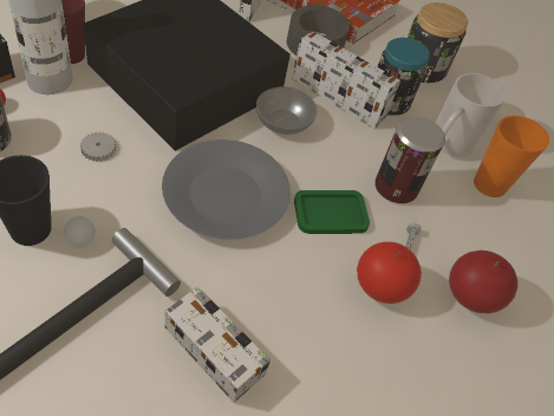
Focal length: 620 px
**Question:** Estimate the camera's range to the can at pixel <409, 160>. Measure in m.
**Answer:** The z-distance from the camera to the can at pixel <409, 160> is 0.869 meters.

**Question:** Estimate the camera's range to the spot at <412, 157>. Measure in m.
**Answer:** The z-distance from the camera to the spot at <412, 157> is 0.864 meters.

**Question:** Estimate the camera's range to the spot at <447, 30>. Measure in m.
**Answer:** The z-distance from the camera to the spot at <447, 30> is 1.039 meters.

